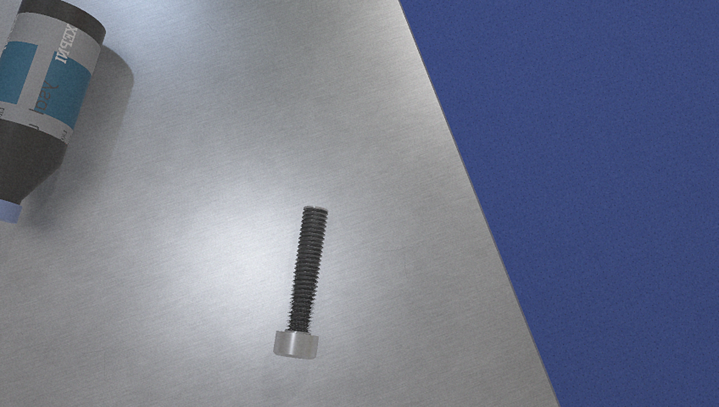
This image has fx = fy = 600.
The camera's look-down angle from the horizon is 77°.
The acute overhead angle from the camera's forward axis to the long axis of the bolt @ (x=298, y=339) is 9°.
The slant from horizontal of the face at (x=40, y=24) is 7°.
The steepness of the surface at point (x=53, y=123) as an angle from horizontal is 64°.
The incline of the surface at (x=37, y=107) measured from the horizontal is 38°.
